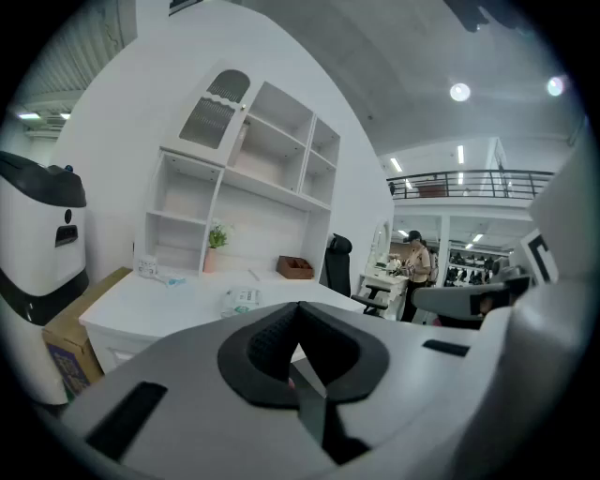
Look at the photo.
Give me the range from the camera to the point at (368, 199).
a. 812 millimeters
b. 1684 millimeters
b.
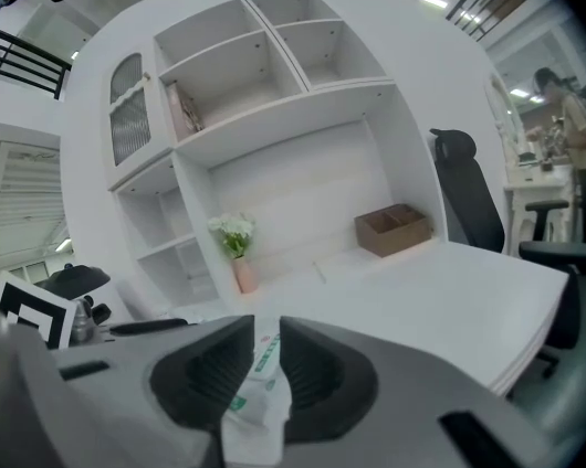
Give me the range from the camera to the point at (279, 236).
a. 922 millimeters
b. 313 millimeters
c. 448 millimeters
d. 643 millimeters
d.
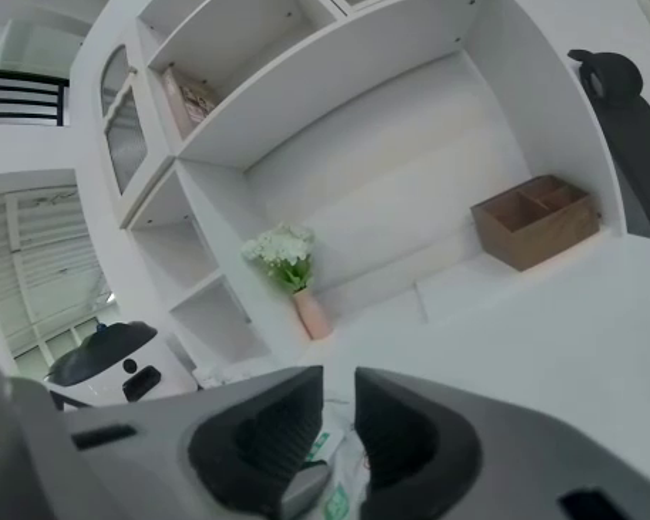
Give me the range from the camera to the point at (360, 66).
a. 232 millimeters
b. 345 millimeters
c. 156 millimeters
b.
